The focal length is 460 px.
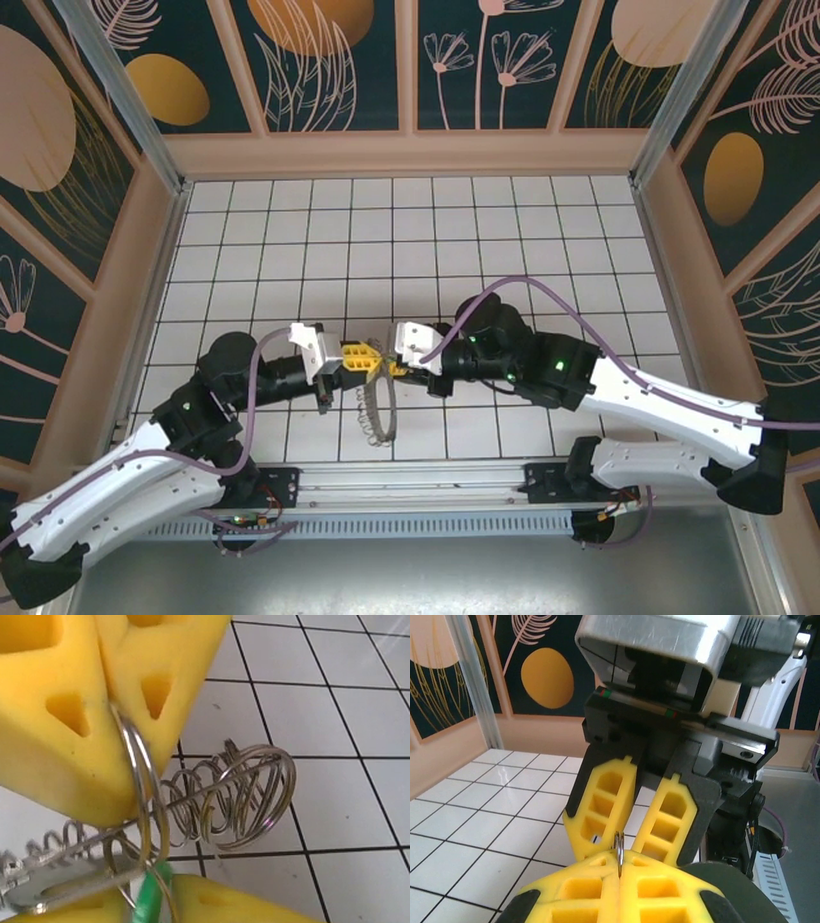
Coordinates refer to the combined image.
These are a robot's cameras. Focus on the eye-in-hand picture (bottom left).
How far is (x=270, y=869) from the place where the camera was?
41.4 cm

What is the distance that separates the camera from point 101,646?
6.0 centimetres

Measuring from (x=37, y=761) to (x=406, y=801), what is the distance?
499 millimetres

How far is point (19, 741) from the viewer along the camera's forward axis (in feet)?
0.191

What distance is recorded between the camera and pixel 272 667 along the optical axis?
552mm

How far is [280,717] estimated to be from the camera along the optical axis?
51.3 centimetres

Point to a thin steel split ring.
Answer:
(140,753)

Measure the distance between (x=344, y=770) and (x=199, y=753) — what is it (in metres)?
0.155

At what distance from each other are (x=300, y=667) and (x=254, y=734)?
5.21 inches

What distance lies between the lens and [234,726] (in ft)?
1.593

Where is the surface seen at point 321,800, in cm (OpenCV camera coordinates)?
(11.1, 2.9, 47.0)

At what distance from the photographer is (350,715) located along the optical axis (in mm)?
549

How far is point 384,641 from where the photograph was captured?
0.649m

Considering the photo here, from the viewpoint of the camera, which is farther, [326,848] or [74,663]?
[326,848]

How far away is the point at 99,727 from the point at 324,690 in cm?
52.9

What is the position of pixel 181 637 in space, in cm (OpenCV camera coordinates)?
(-0.3, -1.9, 6.5)

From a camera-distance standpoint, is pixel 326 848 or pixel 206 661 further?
pixel 326 848

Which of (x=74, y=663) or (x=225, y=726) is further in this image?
(x=225, y=726)
